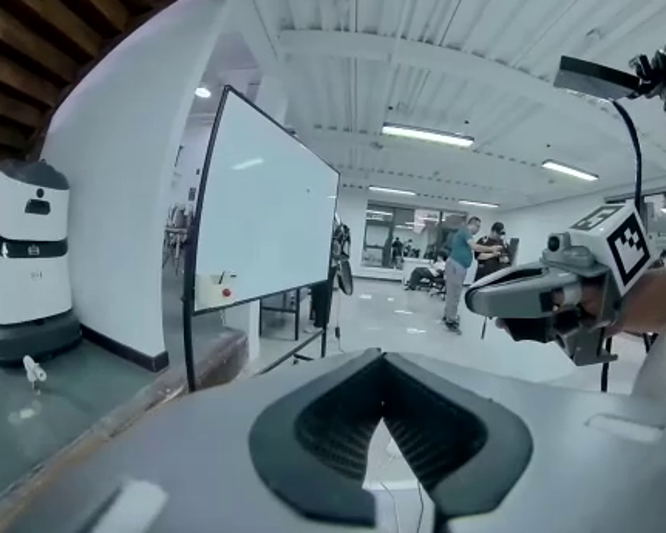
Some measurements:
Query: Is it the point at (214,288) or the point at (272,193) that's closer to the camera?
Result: the point at (214,288)
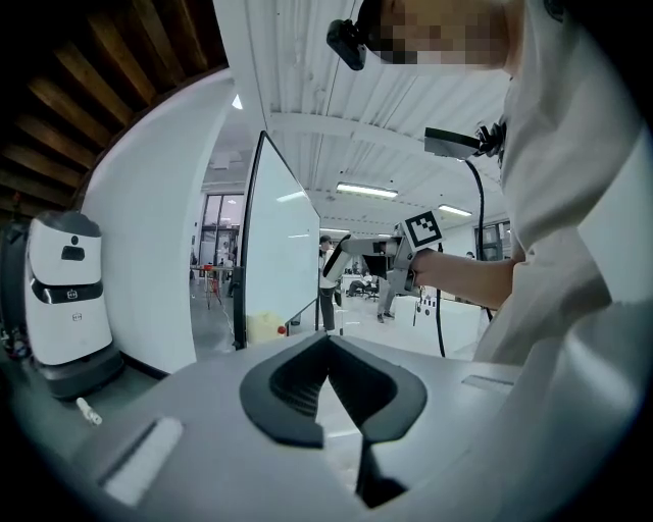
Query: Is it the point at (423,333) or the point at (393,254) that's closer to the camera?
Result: the point at (393,254)
